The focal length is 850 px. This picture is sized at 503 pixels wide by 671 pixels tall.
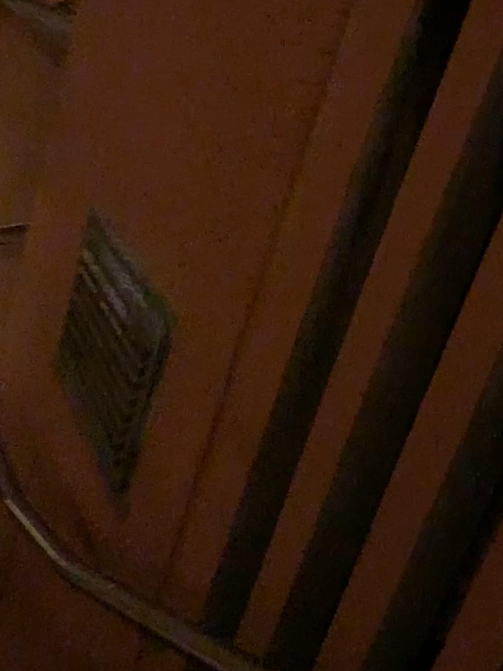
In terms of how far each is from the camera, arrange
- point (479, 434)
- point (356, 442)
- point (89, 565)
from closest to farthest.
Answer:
1. point (479, 434)
2. point (356, 442)
3. point (89, 565)

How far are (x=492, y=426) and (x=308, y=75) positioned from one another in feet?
1.58

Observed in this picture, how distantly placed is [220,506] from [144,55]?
0.85 metres

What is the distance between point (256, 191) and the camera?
1.13 metres

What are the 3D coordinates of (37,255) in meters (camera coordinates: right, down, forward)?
(-0.52, -0.19, 2.03)

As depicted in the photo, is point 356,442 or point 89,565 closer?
point 356,442

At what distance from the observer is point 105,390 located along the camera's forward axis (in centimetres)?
156

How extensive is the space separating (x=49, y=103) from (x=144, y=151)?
9.75ft

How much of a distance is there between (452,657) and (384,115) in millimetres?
580

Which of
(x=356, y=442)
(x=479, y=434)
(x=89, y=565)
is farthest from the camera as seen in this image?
(x=89, y=565)

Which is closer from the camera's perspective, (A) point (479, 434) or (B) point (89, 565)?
(A) point (479, 434)

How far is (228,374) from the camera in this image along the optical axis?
1.18 m

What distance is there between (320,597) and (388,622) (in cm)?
16

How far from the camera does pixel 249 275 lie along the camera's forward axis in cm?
114

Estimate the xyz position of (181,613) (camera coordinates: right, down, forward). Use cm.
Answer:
(-10, 38, 119)

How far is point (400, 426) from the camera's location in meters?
1.03

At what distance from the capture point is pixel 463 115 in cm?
85

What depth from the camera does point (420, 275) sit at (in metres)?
0.91

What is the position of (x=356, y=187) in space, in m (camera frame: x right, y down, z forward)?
(0.12, -0.18, 1.00)

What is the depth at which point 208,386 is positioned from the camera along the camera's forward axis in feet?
4.08

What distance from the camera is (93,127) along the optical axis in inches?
70.5

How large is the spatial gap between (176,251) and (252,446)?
0.36 m
